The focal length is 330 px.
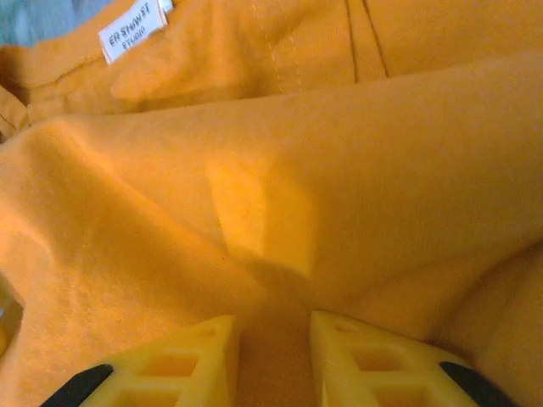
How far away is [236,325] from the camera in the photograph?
8.8cm

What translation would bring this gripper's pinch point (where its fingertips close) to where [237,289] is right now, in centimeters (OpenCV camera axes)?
(-1.2, -1.0, 0.5)

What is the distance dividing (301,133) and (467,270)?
4.8cm

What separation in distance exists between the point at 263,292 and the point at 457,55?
8.3cm

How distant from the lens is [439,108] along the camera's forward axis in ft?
0.23

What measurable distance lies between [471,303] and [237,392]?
0.204 ft

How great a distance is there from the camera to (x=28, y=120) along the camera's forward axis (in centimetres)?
17.5

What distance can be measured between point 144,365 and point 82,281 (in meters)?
0.06

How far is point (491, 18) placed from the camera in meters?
0.08

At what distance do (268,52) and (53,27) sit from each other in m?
0.14

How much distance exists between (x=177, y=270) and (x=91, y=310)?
0.101 ft

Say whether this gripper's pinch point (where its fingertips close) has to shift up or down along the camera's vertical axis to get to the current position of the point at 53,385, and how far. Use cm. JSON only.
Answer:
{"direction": "down", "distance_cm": 2.5}

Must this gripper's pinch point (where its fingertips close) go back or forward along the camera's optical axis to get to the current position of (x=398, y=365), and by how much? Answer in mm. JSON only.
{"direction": "back", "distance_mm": 25}

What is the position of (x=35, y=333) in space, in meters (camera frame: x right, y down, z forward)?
(-0.081, 0.044, 0.111)

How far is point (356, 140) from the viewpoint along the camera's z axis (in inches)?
2.94

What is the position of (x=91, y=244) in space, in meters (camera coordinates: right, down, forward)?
(-0.062, 0.014, 0.112)

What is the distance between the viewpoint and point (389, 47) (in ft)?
0.30

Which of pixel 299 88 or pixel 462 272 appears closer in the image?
pixel 462 272

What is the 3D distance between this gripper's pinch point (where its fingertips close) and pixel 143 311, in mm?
42

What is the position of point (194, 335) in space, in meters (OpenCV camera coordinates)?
(-0.018, 0.031, 0.077)

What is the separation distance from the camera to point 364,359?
71mm

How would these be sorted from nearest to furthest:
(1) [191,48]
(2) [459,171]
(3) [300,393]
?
(2) [459,171]
(3) [300,393]
(1) [191,48]

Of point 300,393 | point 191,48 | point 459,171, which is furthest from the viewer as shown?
point 191,48

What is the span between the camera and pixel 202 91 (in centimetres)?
12.5

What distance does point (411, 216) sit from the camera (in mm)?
70

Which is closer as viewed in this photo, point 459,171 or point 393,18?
point 459,171
